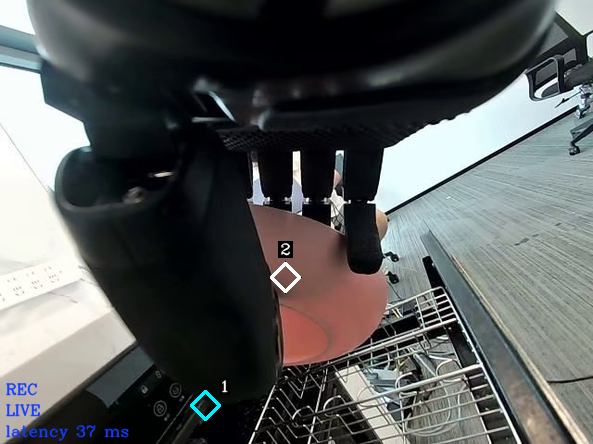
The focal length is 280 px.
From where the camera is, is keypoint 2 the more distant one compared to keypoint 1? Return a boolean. False
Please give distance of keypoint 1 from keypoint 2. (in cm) 32.6
